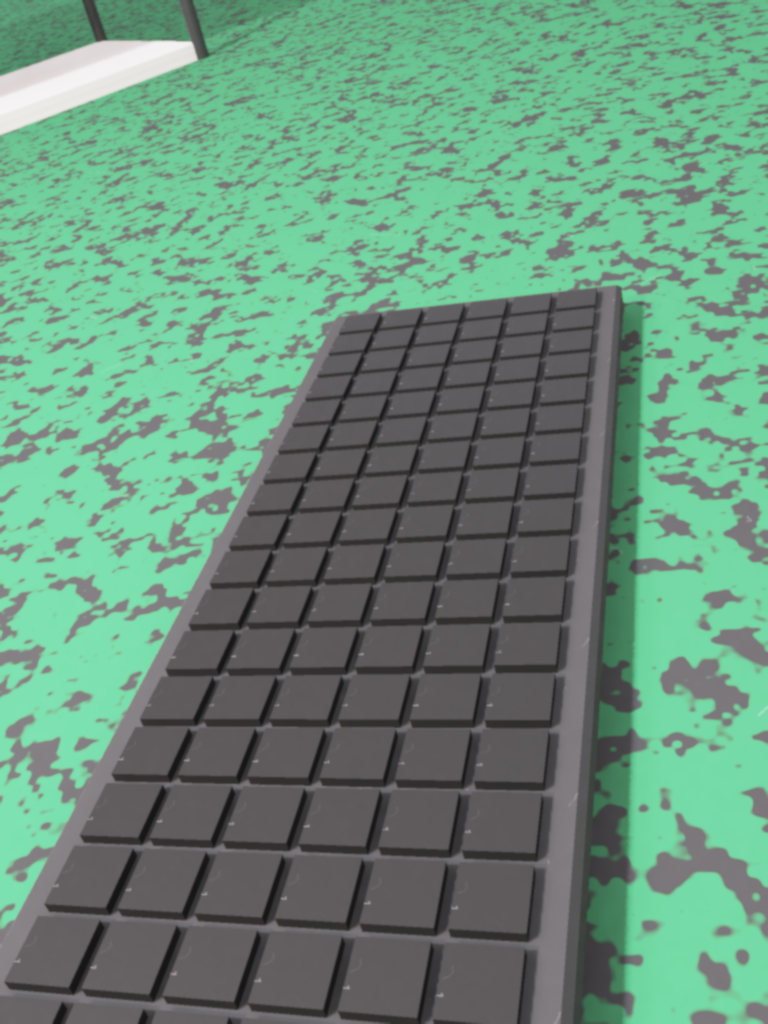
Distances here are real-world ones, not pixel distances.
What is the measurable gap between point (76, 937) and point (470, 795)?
0.09 meters

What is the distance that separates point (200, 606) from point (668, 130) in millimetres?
473

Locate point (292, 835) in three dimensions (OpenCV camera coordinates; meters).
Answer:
(-0.021, 0.075, 0.245)

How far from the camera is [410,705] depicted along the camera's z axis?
273 mm

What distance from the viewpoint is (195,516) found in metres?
0.40

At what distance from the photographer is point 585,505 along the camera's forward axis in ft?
1.07

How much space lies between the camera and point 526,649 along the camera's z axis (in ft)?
0.91

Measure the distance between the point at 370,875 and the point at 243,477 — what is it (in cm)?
21.0

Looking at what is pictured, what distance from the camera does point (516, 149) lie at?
678 mm

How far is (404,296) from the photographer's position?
52.5cm

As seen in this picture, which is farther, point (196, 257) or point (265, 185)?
point (265, 185)

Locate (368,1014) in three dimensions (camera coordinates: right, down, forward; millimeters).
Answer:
(-3, 97, 204)

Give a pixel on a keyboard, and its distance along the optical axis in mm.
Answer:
(366,706), 272 mm

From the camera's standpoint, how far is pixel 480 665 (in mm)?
275

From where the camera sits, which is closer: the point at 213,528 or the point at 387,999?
the point at 387,999

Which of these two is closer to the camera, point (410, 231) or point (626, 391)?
point (626, 391)

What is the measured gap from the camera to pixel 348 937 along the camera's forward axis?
222 millimetres

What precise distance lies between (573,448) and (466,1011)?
19.4 centimetres
